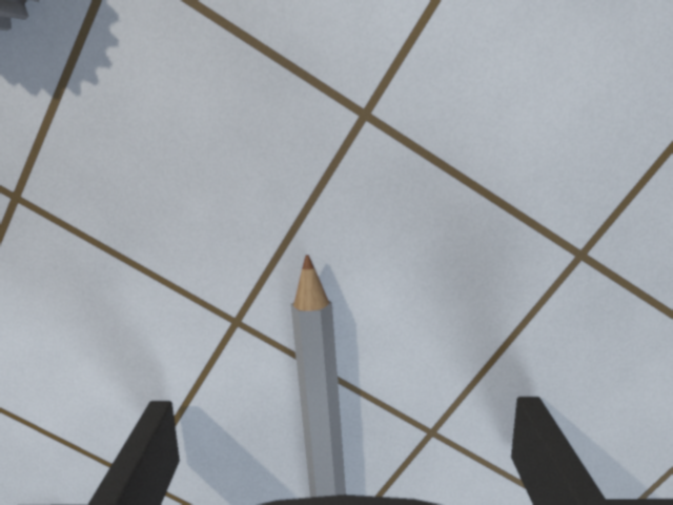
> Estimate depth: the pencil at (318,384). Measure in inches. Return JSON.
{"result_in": 4.7}
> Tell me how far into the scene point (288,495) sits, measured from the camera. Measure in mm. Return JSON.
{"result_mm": 143}
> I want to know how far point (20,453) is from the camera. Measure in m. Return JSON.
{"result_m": 0.143}
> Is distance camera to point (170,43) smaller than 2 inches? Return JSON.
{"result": false}
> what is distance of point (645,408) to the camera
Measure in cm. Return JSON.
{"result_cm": 12.8}
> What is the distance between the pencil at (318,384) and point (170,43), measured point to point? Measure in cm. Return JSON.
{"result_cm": 8.0}
